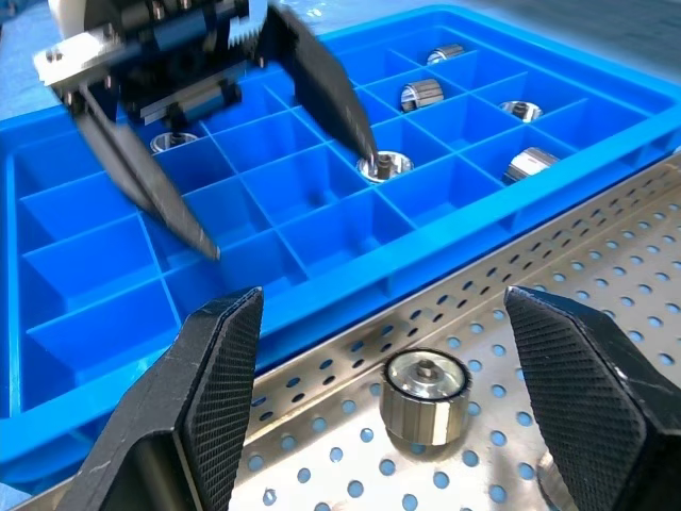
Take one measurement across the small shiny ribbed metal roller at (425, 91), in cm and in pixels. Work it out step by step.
Real span ≈ 2.9 cm
Edge pixels: (400, 100), (440, 86)
Apparent span = sqrt((440 - 400)^2 + (100 - 86)^2) = 42 px
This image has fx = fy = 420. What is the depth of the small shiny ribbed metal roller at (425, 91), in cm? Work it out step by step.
Distance = focal length * real span / apparent span = 420 * 2.9 / 42 = 29.0 cm
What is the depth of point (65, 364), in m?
0.176
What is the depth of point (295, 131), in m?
0.271
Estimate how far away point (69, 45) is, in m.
0.129
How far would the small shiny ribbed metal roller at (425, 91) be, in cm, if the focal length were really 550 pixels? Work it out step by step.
Distance = focal length * real span / apparent span = 550 * 2.9 / 42 = 38.0 cm
